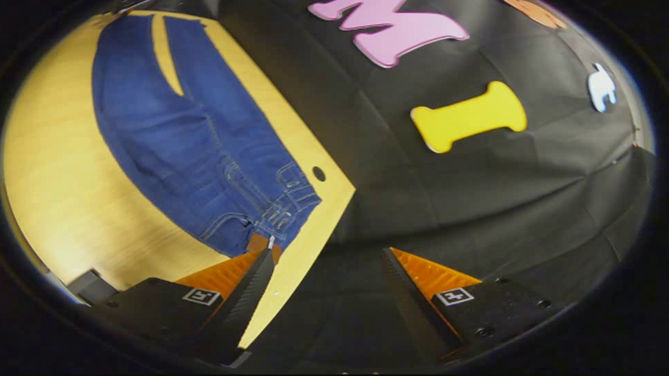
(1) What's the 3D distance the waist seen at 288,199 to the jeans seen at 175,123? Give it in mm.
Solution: ~281mm
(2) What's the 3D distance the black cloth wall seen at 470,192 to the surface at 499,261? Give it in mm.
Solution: ~276mm
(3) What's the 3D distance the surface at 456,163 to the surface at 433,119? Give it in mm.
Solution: ~158mm
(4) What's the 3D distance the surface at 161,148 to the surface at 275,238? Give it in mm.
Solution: ~262mm
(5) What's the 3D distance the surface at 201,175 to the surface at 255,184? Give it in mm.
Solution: ~110mm
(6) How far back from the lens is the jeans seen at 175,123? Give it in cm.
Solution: ~29cm
